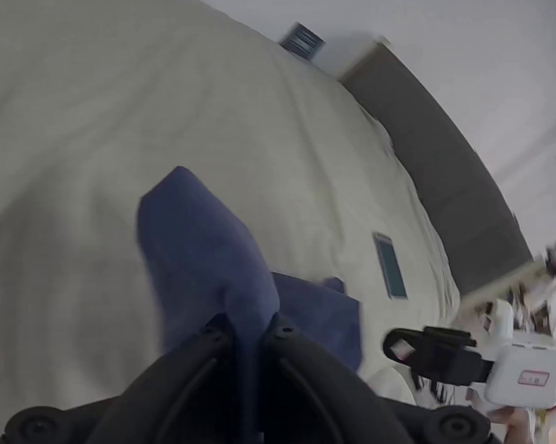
The point at (377, 255) and the point at (230, 146): distance? Report lengths in cm. Round it.
About 40 cm.
Report the depth value at the point at (453, 241). Report lengths in cm. Round it.
85 cm from the camera.
Now determine: the point at (230, 146) or the point at (397, 11), which is farther from the camera?
The farther one is the point at (397, 11).
The point at (11, 87): less than 50 cm from camera?
Yes.
In this picture, how far from the camera is the point at (267, 193)? Report lengths in cm. Round it.
Roughly 45 cm from the viewpoint.
How far away does the point at (115, 9) sit from the point where this was shot? Report lengths in cm. Round it.
41 cm, roughly.
What's the distance to the point at (377, 255) from the camera position? Report lengths in cm. Round it.
The point at (377, 255) sits about 62 cm away.
What's the as-the-crow-flies distance from the point at (397, 11) to the point at (453, 241)? Report lengths in cm. Round it.
Roughly 110 cm.
